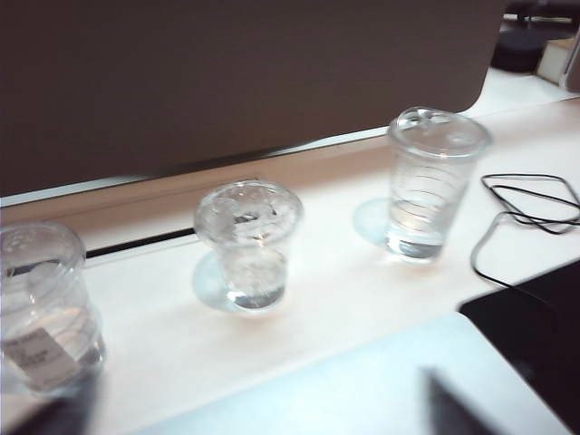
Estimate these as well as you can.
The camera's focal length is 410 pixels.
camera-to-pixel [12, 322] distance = 27 cm
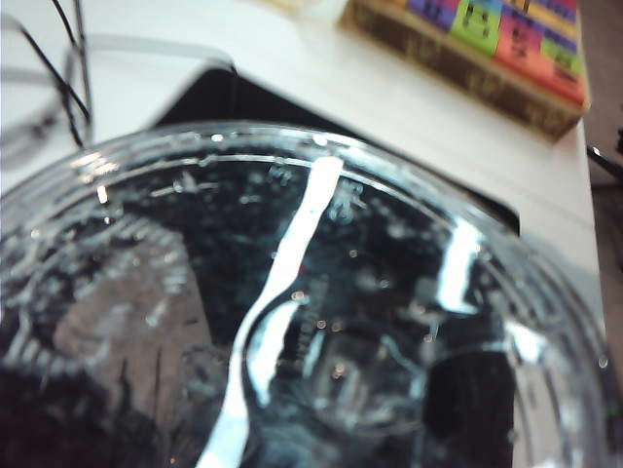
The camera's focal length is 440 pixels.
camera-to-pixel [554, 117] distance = 49 cm
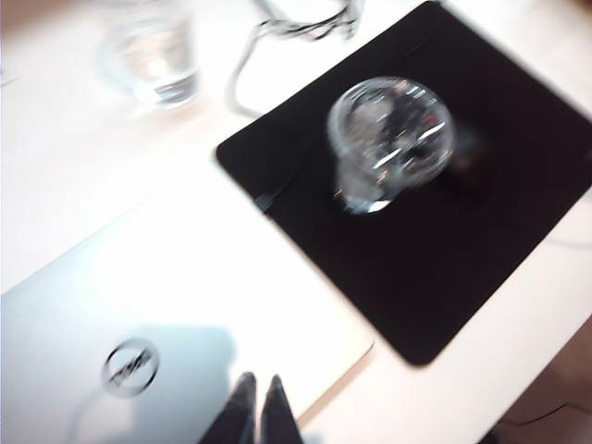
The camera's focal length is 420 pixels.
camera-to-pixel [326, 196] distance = 41 cm
